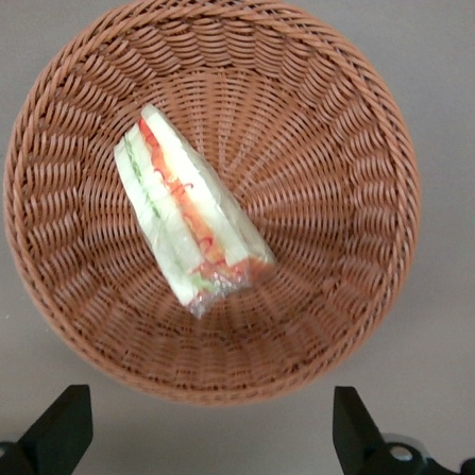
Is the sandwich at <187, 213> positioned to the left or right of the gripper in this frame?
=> Left
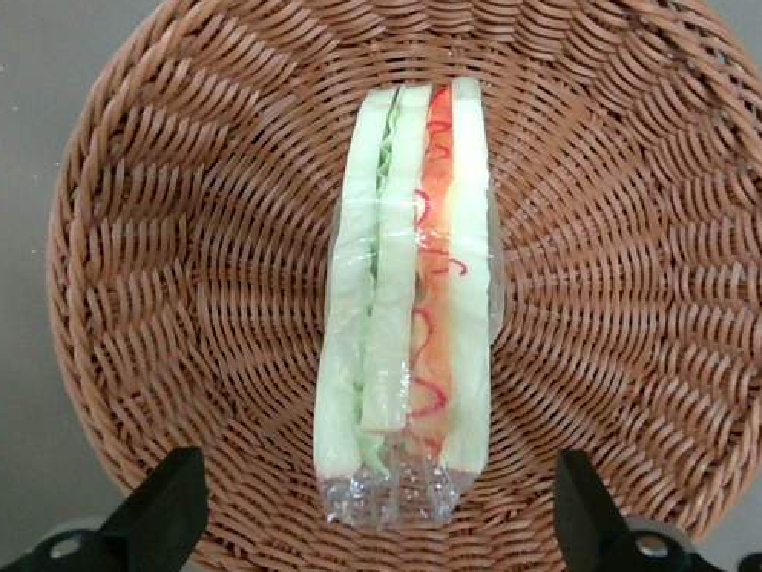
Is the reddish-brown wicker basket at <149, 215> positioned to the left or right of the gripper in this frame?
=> Left
